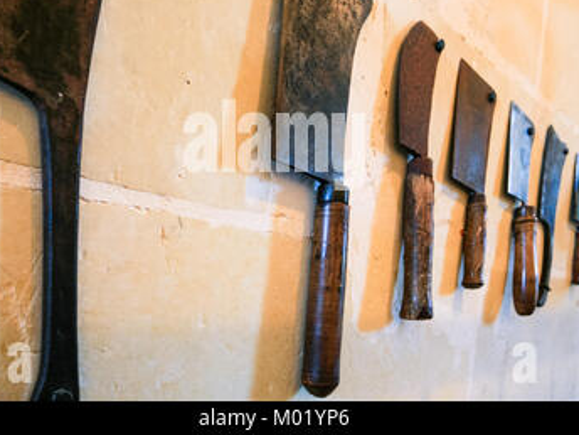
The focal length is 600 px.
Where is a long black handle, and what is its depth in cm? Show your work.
Pixel: (59, 253)
Opposite edges: (59, 398), (63, 102)
Span in the image = √((63 − 59)² + (398 − 102)²) = 296 px
Physical span ≈ 19.5 cm
Depth = focal length × physical span ÷ span in the image = 600 × 19.5 ÷ 296 = 39.5 cm
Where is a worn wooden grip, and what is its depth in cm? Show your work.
Pixel: (325, 294)
Opposite edges: (318, 397), (330, 186)
Span in the image = √((330 − 318)² + (397 − 186)²) = 211 px
Physical span ≈ 18.5 cm
Depth = focal length × physical span ÷ span in the image = 600 × 18.5 ÷ 211 = 52.6 cm
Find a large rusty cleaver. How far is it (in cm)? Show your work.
Pixel: (418, 167)
Opposite edges: (418, 22), (418, 319)
Span in the image = 319 − 22 = 297 px
Physical span ≈ 33.3 cm
Depth = focal length × physical span ÷ span in the image = 600 × 33.3 ÷ 297 = 67.3 cm
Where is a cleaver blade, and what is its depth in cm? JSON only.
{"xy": [315, 49], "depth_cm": 55.5}
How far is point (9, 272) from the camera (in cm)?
40.0
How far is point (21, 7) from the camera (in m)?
0.386
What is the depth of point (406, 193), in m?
0.680
